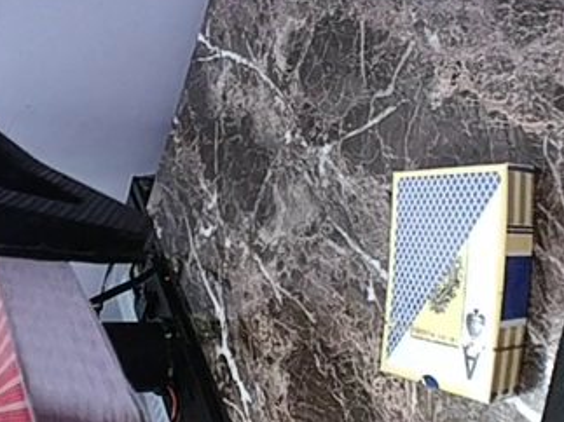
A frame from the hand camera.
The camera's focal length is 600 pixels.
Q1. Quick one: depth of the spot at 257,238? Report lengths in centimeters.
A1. 41.1 cm

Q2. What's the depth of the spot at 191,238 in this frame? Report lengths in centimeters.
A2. 50.3 cm

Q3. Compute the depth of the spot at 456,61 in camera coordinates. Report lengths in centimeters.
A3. 26.2 cm

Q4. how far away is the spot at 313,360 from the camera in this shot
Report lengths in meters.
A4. 0.344 m

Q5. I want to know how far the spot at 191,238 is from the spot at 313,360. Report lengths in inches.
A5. 7.7 in

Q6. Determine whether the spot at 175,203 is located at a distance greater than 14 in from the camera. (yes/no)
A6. Yes

